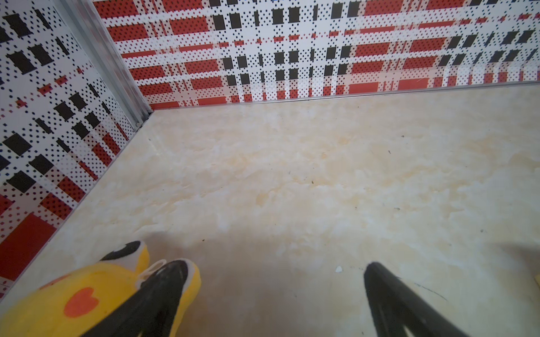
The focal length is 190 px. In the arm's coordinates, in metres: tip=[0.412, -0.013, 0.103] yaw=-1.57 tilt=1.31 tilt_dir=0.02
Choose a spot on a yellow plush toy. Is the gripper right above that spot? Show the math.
Yellow plush toy: pixel (73, 298)
Where the gripper would land: (282, 322)
Offset right in the image ≈ -0.114 m
Offset up in the image ≈ -0.001 m
Image right, in the arm's axes = (cos(yaw), sin(yaw)) = (cos(-1.57), sin(-1.57)) = (0.001, -1.000)
Image up, in the arm's axes = (-sin(yaw), cos(yaw)) = (1.000, 0.001)
Move = offset right · image right + offset up · image up = -0.114 · (0.001, -1.000) + (-0.001) · (1.000, 0.001) = (-0.001, 0.114) m
New position = tip + move = (0.412, -0.013) + (-0.001, 0.114) = (0.411, 0.101) m
Distance to move = √((-0.001)² + 0.114²) = 0.114 m
Lined up (within 0.02 m)? 0.114 ≥ 0.02, so no
